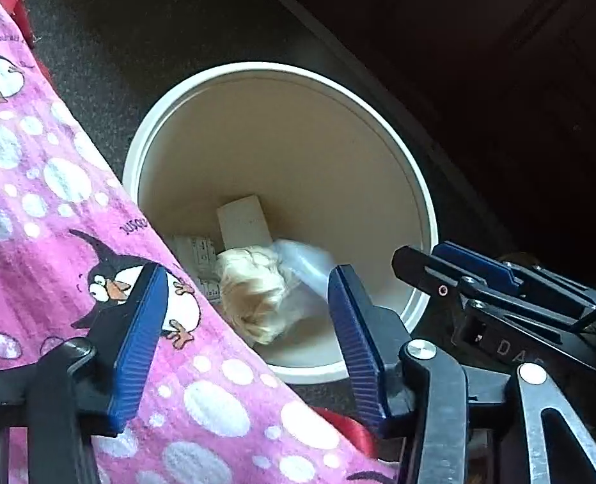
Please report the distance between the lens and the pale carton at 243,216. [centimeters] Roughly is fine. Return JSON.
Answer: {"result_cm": 51}
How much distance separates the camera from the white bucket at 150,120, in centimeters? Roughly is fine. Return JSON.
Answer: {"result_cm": 26}
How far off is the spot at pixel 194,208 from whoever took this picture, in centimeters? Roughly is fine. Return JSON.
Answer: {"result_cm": 48}
